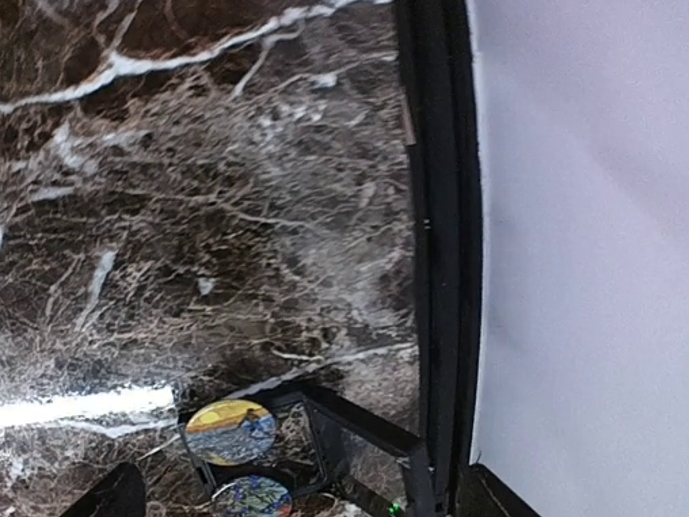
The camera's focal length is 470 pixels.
what correction lines the end effector up with the black post located at (429, 201)? horizontal and vertical
Give it in meters. No need to be exact. Answer in JSON. Count right and up as positive.
Answer: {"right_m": 0.07, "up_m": 0.01}
Ignoring left-right and up-down, how far ahead of the fingers along the tool axis is the black post located at (429, 201)? Give it in meters. No need to be exact. Answer in JSON.
Answer: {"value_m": 0.17}
